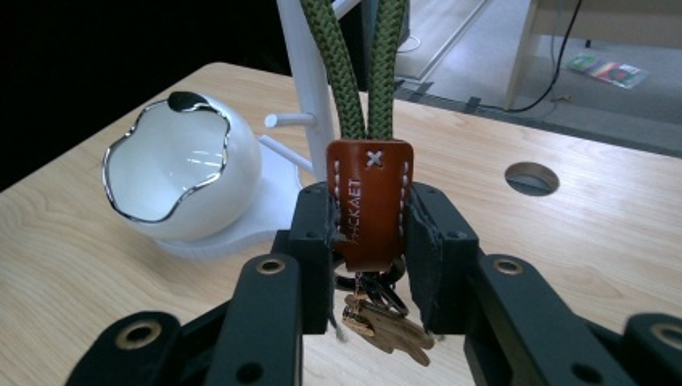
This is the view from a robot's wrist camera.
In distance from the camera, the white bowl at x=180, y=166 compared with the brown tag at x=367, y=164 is farther.
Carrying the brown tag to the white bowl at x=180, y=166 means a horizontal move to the left in the frame.
